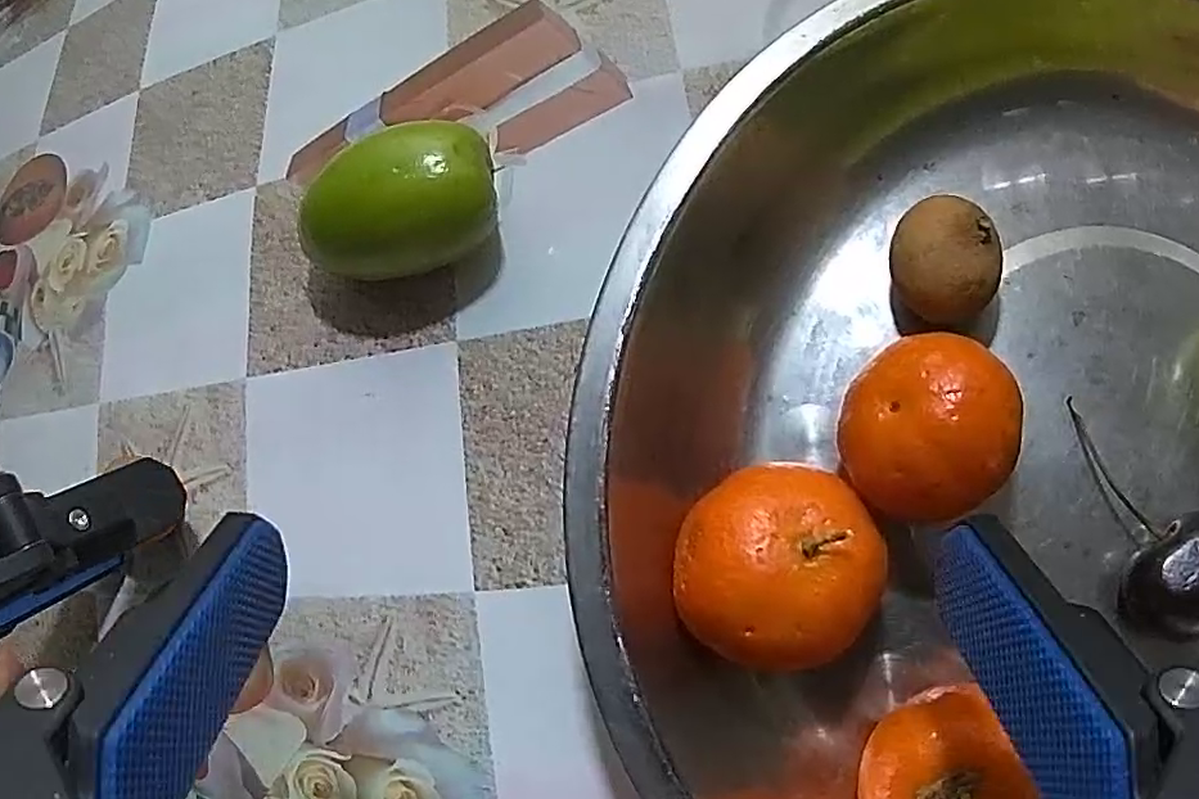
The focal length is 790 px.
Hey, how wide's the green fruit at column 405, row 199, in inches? I'd put it at 1.4 in.
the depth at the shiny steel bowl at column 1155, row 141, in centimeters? About 16.2 cm.
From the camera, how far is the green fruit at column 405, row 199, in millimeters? Somewhere near 173 mm.
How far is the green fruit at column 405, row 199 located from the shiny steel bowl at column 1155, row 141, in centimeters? Close to 18.6 cm.
